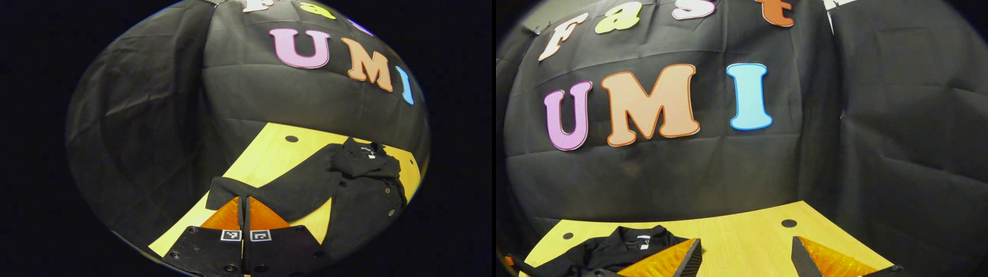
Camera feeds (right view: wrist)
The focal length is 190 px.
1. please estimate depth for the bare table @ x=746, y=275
That's 0.29 meters.
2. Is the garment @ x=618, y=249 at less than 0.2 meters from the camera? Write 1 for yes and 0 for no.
0
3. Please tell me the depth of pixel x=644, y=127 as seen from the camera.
The camera is 0.61 meters from pixel x=644, y=127.
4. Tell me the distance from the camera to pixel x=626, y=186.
Looks like 0.59 meters.
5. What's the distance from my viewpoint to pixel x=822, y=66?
Its depth is about 0.81 meters.
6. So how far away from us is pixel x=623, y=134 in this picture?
It's 0.59 meters away.
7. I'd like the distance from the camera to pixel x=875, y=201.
That's 0.67 meters.
